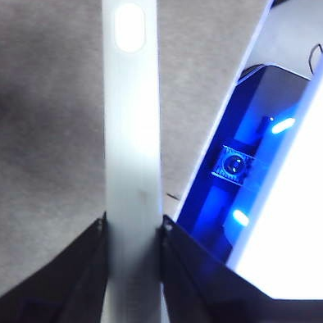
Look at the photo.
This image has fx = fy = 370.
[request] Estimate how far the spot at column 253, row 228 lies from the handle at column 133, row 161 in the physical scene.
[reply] That's roughly 160mm.
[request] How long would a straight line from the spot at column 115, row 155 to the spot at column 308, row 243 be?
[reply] It's about 187mm.
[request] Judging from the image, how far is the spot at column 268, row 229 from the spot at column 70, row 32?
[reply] Looks like 186mm.
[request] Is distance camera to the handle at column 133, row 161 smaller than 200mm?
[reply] yes
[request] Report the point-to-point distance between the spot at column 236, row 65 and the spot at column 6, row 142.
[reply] Looks like 162mm.
